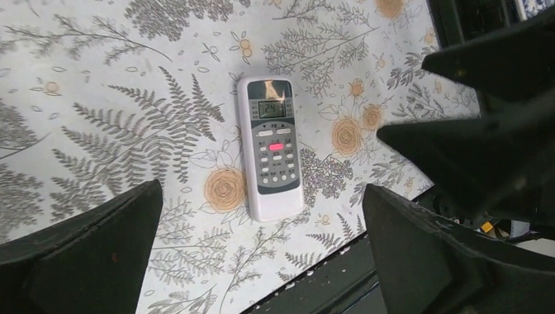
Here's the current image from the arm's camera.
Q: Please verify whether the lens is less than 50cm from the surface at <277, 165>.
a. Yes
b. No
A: a. Yes
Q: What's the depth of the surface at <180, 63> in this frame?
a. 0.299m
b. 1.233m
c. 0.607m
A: a. 0.299m
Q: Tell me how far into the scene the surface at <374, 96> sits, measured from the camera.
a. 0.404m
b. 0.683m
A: a. 0.404m
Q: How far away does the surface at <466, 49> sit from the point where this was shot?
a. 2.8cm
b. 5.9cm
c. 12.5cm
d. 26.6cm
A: d. 26.6cm
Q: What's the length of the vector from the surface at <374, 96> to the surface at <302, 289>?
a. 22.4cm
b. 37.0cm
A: a. 22.4cm
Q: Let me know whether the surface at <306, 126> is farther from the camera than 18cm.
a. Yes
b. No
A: a. Yes
